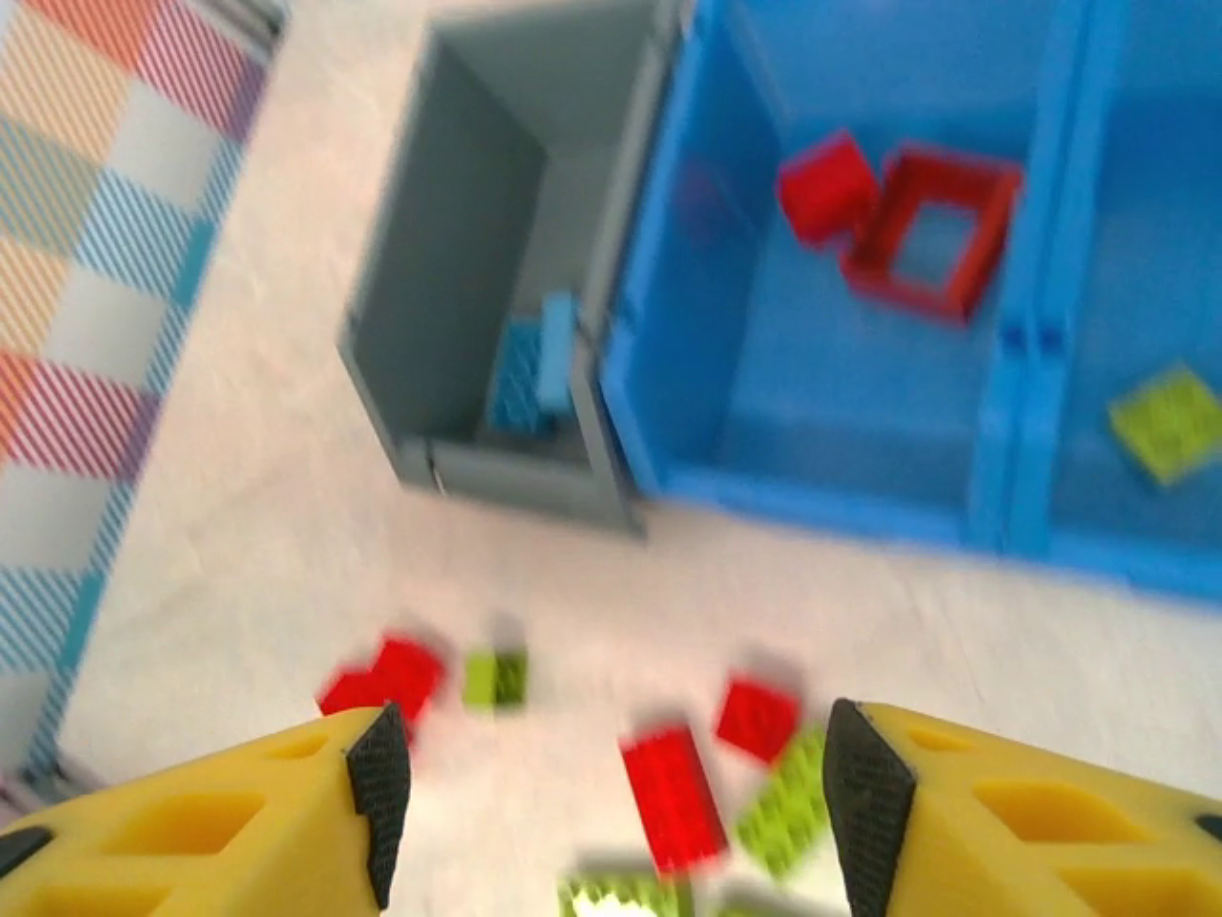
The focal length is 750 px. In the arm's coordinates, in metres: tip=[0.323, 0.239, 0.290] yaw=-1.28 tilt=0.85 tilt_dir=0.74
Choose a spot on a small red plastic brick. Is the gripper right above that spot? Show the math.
Small red plastic brick: pixel (676, 807)
Where the gripper would land: (888, 694)
Error right in the picture ≈ -0.098 m
Error up in the picture ≈ -0.051 m
Picture right, in the arm's axes = (cos(yaw), sin(yaw)) = (cos(-1.28), sin(-1.28)) = (0.287, -0.958)
Picture up, in the arm's axes = (-sin(yaw), cos(yaw)) = (0.958, 0.287)
Move = error right × picture right + error up × picture up = -0.098 × (0.287, -0.958) + (-0.051) × (0.958, 0.287) = (-0.077, 0.079) m
Goal = tip + move = (0.323, 0.239) + (-0.077, 0.079) = (0.246, 0.318) m
Length of the move = √((-0.077)² + 0.079²) = 0.110 m
Lined up (within 0.02 m)? 0.110 ≥ 0.02, so no
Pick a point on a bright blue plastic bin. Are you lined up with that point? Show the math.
Bright blue plastic bin: pixel (770, 392)
Where the gripper would land: (888, 694)
Error right in the picture ≈ -0.041 m
Error up in the picture ≈ 0.148 m
Picture right, in the arm's axes = (cos(yaw), sin(yaw)) = (cos(-1.28), sin(-1.28)) = (0.287, -0.958)
Picture up, in the arm's axes = (-sin(yaw), cos(yaw)) = (0.958, 0.287)
Move = error right × picture right + error up × picture up = -0.041 × (0.287, -0.958) + 0.148 × (0.958, 0.287) = (0.130, 0.082) m
Goal = tip + move = (0.323, 0.239) + (0.130, 0.082) = (0.453, 0.321) m
Length of the move = √(0.130² + 0.082²) = 0.154 m
Lined up (within 0.02 m)? 0.154 ≥ 0.02, so no
